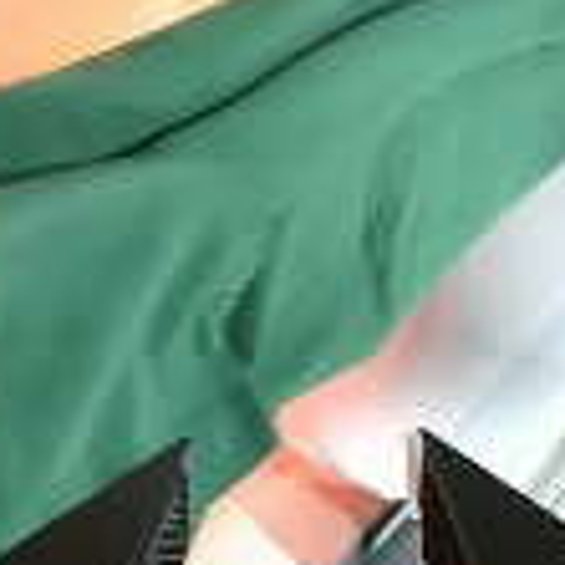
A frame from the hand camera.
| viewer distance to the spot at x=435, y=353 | 67.7 centimeters |
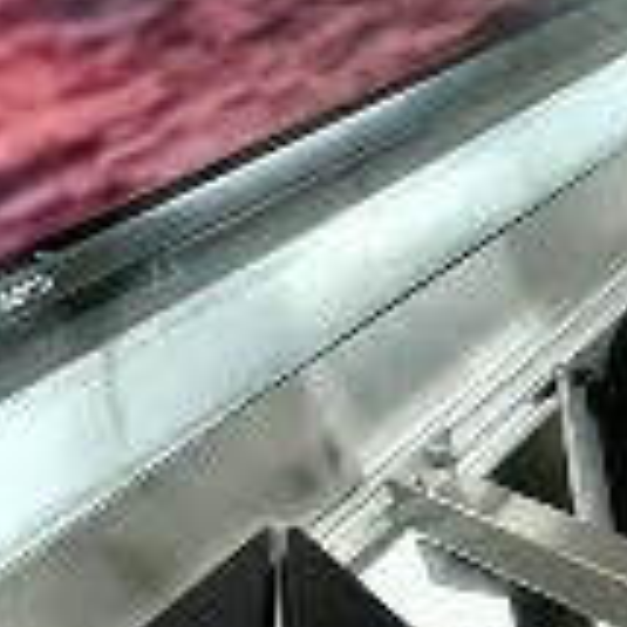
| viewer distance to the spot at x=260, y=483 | 45.0 centimeters |
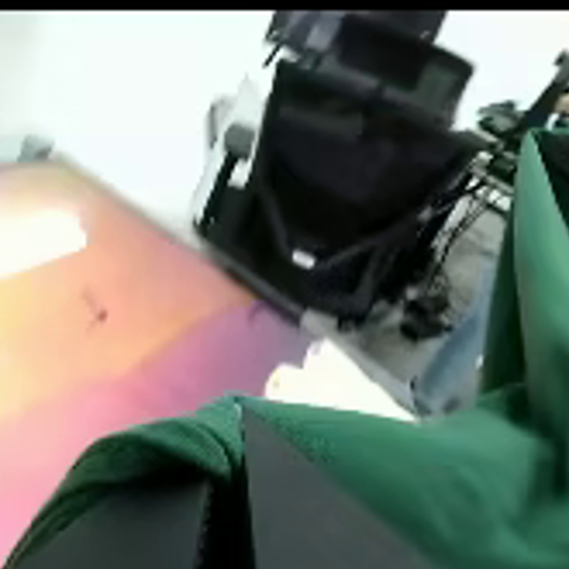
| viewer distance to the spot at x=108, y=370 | 106.2 centimeters |
